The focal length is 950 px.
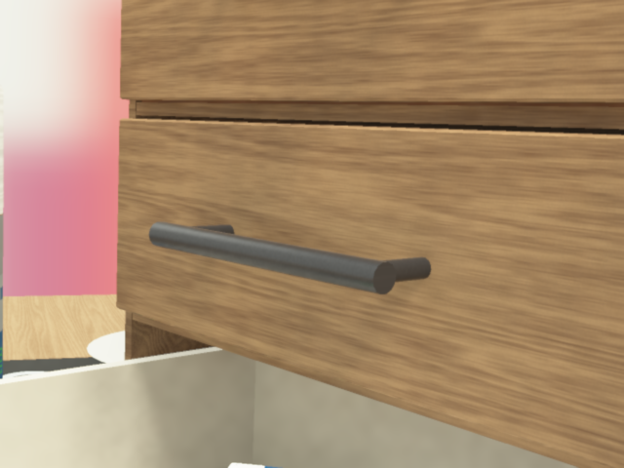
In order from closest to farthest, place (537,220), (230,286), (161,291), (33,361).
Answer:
(537,220), (230,286), (161,291), (33,361)

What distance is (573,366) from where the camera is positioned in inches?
11.58

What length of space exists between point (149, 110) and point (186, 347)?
0.138m

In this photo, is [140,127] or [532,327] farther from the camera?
[140,127]

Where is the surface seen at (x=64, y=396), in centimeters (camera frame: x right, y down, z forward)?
(-12.4, 8.1, 47.6)

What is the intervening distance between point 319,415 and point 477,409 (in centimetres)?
20.4

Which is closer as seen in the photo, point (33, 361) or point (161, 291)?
point (161, 291)

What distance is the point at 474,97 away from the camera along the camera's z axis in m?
0.318

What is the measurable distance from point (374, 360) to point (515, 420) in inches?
2.57

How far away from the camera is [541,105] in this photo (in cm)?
31.3

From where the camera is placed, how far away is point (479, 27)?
31.6cm

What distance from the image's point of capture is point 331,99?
371 millimetres

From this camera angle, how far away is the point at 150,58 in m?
0.466

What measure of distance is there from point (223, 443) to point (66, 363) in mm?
342

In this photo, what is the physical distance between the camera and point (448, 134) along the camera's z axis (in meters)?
0.327

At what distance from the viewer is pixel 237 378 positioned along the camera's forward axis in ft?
1.800

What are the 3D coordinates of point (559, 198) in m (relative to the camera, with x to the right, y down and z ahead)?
(0.077, -0.011, 0.295)

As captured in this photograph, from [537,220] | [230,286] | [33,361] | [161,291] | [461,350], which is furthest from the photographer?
[33,361]

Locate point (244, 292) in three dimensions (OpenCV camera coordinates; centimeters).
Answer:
(-3.0, 2.6, 41.8)

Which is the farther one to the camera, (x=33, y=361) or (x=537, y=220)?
(x=33, y=361)

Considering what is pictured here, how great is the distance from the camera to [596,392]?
0.947ft

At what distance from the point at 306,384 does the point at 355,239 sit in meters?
0.180

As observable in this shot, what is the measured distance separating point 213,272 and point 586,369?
19.5 centimetres
